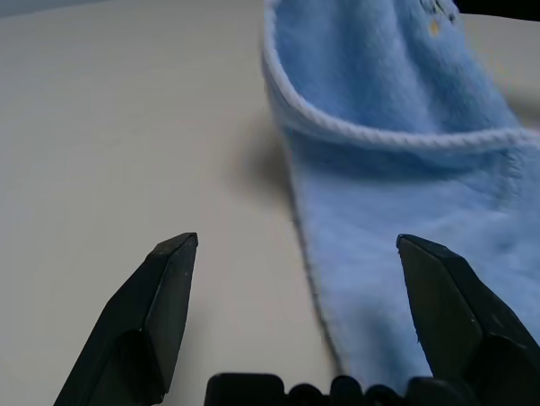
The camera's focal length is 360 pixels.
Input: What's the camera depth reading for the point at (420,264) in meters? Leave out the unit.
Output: 0.105
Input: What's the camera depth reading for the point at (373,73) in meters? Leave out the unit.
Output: 0.200
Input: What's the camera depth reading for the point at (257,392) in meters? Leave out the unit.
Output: 0.063
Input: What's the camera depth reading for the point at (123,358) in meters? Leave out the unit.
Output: 0.072
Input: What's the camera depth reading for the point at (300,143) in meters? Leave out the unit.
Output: 0.207
